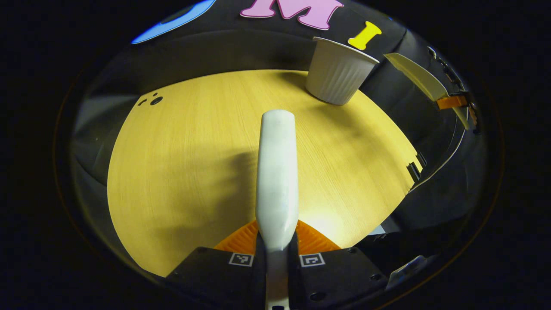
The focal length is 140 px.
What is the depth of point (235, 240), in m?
0.092
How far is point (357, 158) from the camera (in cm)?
28.1
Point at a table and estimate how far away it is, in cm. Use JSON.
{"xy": [180, 164], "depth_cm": 20.6}
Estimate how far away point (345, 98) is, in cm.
36.8
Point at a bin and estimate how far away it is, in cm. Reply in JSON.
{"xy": [337, 77], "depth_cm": 29.4}
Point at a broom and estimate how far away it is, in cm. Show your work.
Position in the image: (277, 172)
Edge pixels: (255, 209), (298, 209)
Size in the image = 298 - 255 = 43 px
Actual size ≈ 3.5 cm
Depth = focal length · actual size / size in the image = 140 · 3.5 / 43 = 11.4 cm
